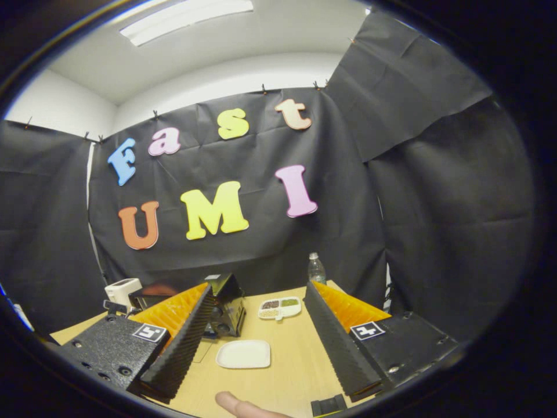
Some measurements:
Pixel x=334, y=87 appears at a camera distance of 999 mm.
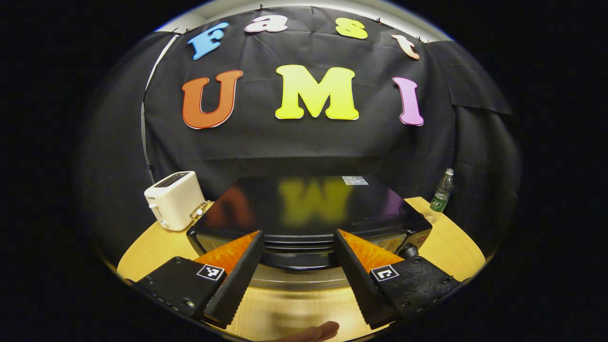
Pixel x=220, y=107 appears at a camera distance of 498 mm.
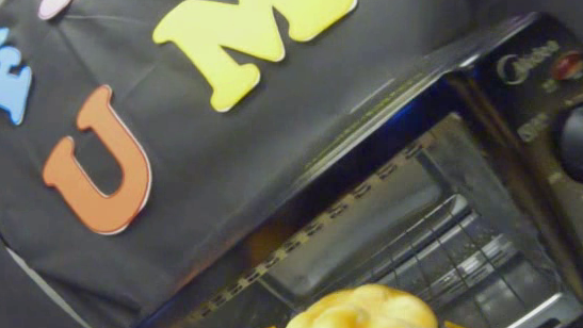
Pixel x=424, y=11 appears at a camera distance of 530 mm.
